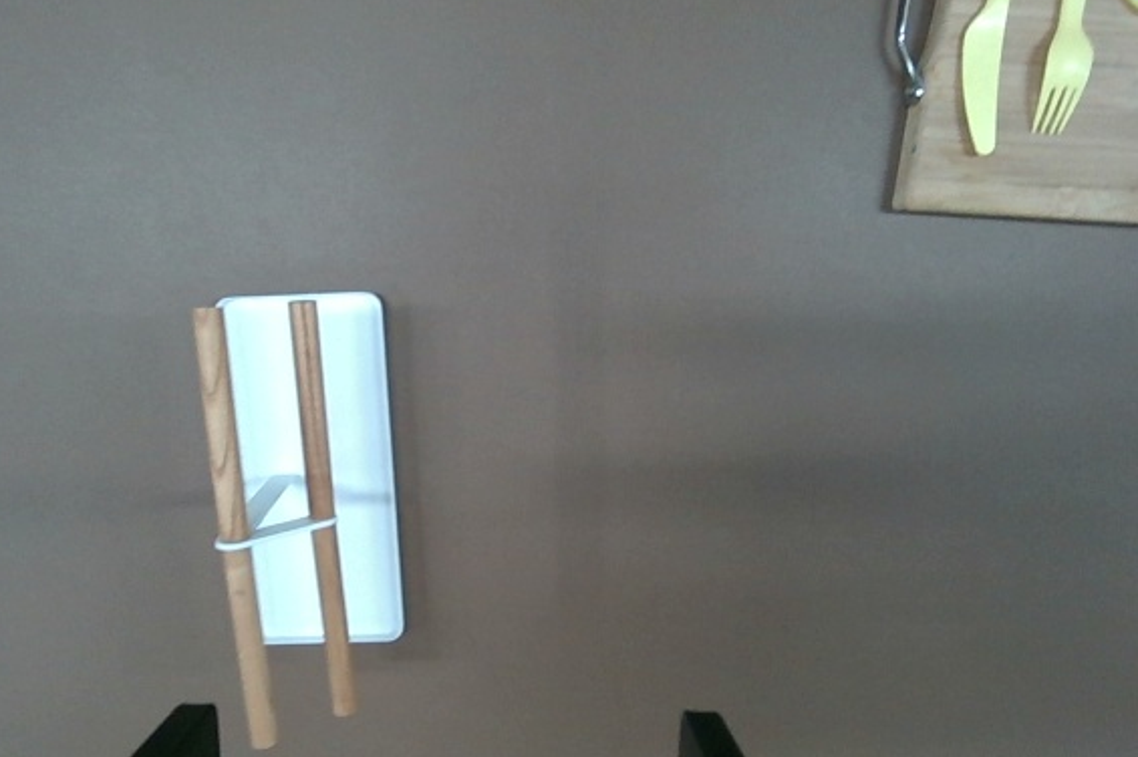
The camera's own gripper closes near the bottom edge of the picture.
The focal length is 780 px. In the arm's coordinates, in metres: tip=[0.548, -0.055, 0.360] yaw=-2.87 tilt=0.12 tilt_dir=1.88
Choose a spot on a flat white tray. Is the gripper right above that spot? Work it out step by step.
Flat white tray: pixel (363, 453)
Spot straight below the gripper: (481, 438)
Error right in the picture: about -0.077 m
Error up in the picture: about -0.008 m
Picture right, in the arm's axes = (cos(yaw), sin(yaw)) = (cos(-2.87), sin(-2.87)) = (-0.963, -0.268)
Picture up, in the arm's axes = (-sin(yaw), cos(yaw)) = (0.268, -0.963)
Move = error right * picture right + error up * picture up = -0.077 * (-0.963, -0.268) + (-0.008) * (0.268, -0.963) = (0.072, 0.028) m
New position = tip + move = (0.548, -0.055) + (0.072, 0.028) = (0.620, -0.027) m
Length of the move = sqrt(0.072^2 + 0.028^2) = 0.077 m
Lined up (within 0.02 m)? 0.077 >= 0.02, so no
